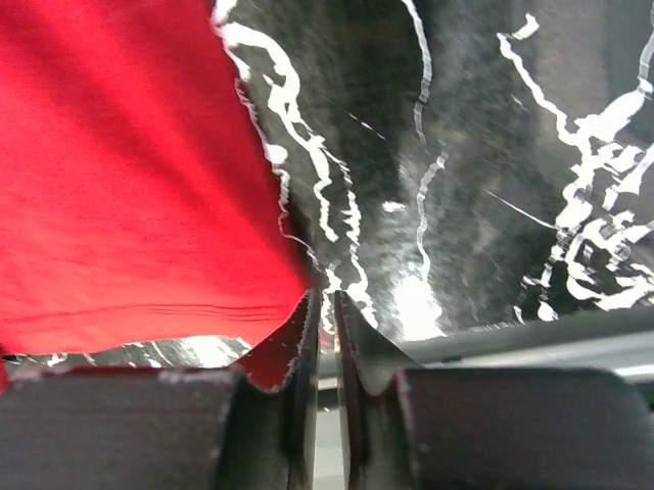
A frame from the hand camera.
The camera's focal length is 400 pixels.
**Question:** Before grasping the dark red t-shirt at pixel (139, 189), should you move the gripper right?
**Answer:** no

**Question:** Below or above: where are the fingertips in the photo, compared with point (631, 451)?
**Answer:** above

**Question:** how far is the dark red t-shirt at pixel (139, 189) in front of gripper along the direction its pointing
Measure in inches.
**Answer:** 1.2

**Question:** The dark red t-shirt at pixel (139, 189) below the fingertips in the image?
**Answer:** no

